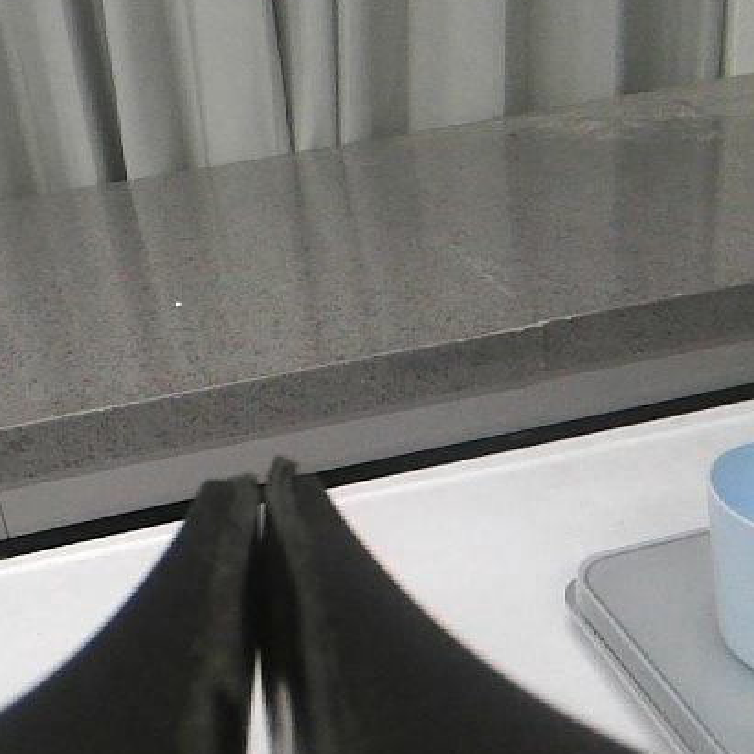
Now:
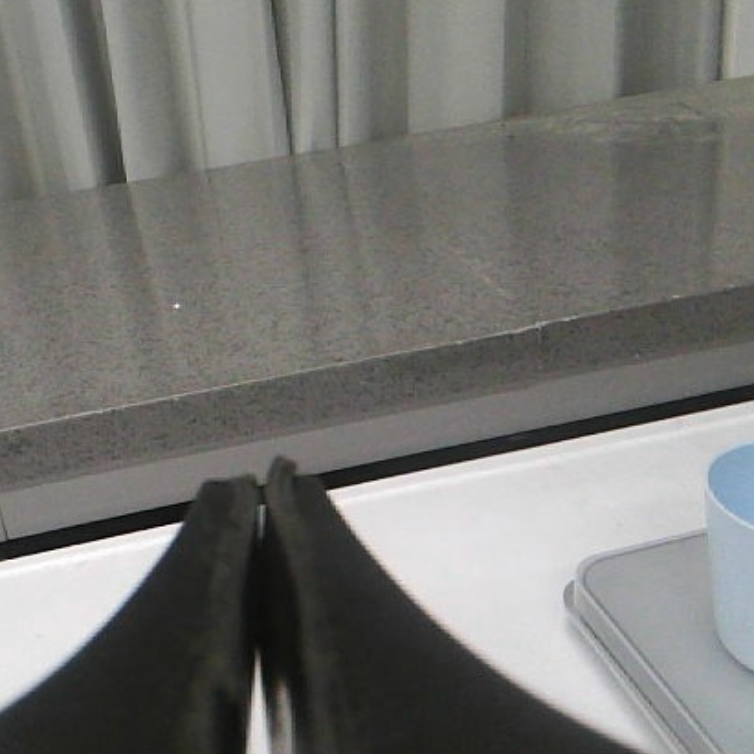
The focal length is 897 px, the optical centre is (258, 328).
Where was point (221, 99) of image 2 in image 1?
[221, 97]
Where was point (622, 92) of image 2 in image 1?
[624, 90]
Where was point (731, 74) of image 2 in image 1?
[732, 72]
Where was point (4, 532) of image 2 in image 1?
[5, 531]
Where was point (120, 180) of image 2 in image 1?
[121, 178]
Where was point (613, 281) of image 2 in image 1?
[615, 279]
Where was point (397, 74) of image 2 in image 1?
[398, 71]
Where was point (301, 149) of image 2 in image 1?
[302, 147]
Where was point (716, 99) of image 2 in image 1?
[717, 97]
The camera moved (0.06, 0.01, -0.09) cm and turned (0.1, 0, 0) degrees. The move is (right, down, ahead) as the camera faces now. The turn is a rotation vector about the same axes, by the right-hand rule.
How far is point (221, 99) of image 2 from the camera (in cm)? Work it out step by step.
In image 1: (221, 97)
Lens distortion: small
With the camera's turn undone = (221, 97) rotated by (-0.1, 0, 0) degrees = (221, 99)
Shift in x = 221 - 221 = 0 px, too small to triangulate
Depth ≈ 114.2 cm
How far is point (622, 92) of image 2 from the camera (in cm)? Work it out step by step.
In image 1: (624, 90)
Lens distortion: small
With the camera's turn undone = (624, 90) rotated by (-0.1, 0, 0) degrees = (624, 92)
Shift in x = 624 - 622 = 2 px, too small to triangulate
Depth ≈ 123.4 cm
